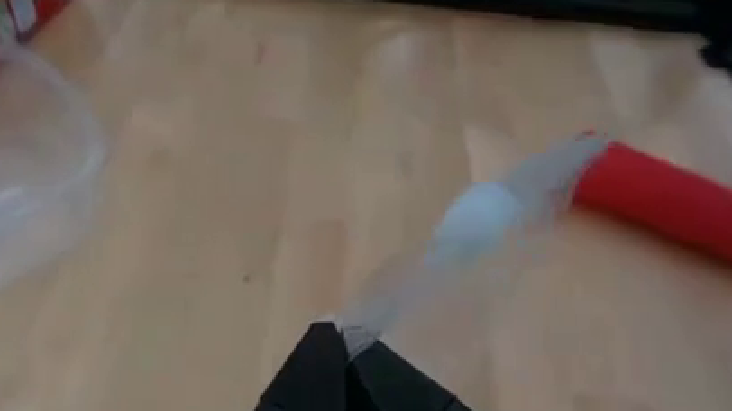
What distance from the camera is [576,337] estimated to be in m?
0.348

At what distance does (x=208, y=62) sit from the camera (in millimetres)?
488

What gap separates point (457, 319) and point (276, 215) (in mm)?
132

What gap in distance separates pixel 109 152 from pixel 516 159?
0.974 ft

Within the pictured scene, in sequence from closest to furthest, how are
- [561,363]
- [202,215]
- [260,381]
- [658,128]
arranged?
1. [260,381]
2. [561,363]
3. [202,215]
4. [658,128]

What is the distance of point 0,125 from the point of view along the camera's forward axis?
1.332 ft

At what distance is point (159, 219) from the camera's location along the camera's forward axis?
36.5 cm

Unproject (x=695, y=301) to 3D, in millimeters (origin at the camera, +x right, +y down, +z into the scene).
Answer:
(200, 60, 381)

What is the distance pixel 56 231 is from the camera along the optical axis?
34.5cm

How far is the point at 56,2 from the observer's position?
505 mm

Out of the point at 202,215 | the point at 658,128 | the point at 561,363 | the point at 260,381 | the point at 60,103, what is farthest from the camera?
the point at 658,128

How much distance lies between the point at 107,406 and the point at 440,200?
0.249 m

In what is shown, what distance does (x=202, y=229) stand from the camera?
0.364 meters

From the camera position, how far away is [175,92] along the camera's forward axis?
1.498 ft

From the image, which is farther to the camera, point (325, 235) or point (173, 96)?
point (173, 96)

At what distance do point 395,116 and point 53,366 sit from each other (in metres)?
0.304

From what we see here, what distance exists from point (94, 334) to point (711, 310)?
1.197ft

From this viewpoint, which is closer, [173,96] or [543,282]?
[543,282]

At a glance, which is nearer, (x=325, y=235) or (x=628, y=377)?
(x=628, y=377)

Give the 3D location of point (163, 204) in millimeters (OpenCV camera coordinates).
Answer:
(-134, -1, 374)

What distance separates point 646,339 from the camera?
354 millimetres

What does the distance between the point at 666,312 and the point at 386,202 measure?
18.2 cm

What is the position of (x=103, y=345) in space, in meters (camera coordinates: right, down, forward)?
(-0.143, 0.076, 0.298)
